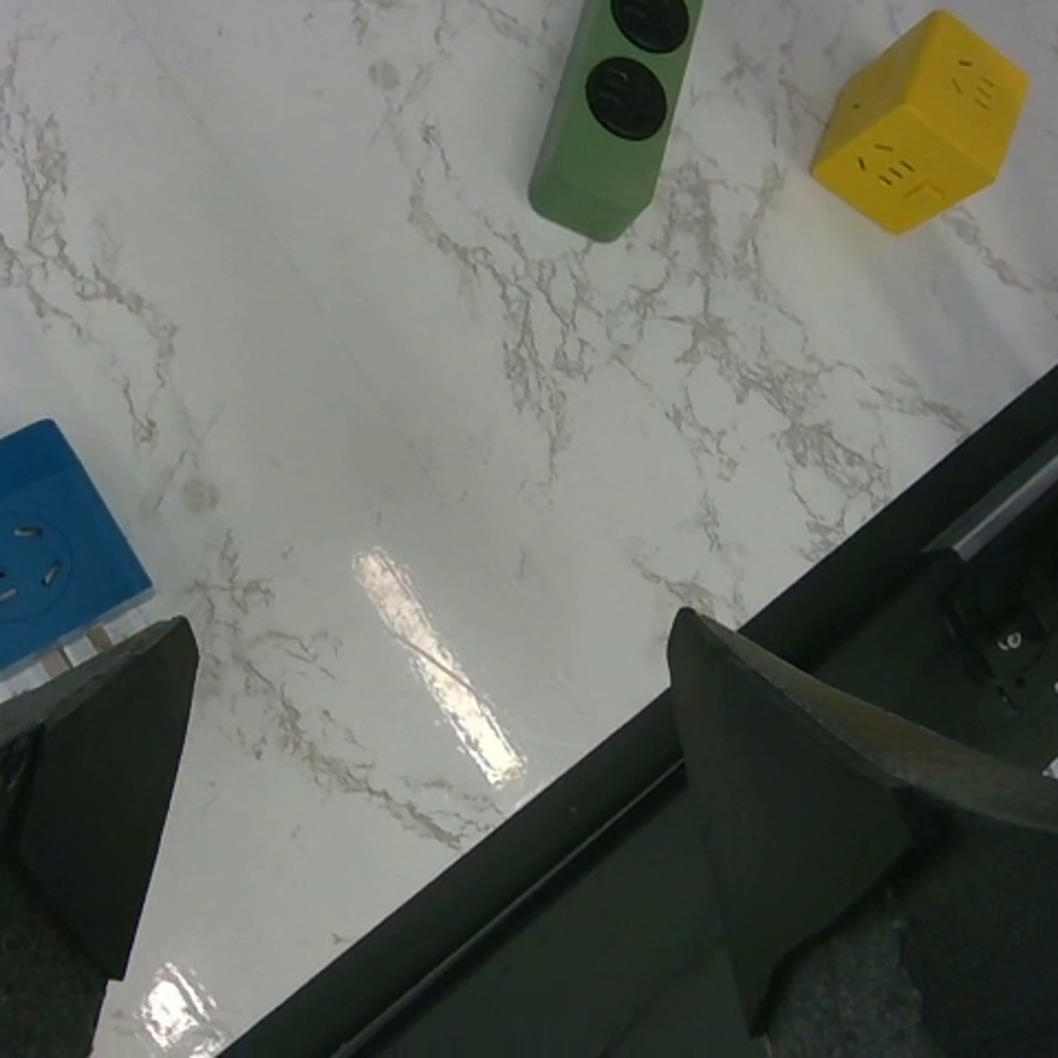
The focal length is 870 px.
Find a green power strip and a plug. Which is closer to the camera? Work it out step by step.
Green power strip: at (624, 76), depth: about 35.9 cm
Plug: at (1, 549), depth: about 24.1 cm
Compare the depths: 24.1 < 35.9
Closer to the camera: plug
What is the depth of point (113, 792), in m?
0.112
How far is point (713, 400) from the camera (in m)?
0.387
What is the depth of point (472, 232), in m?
0.363
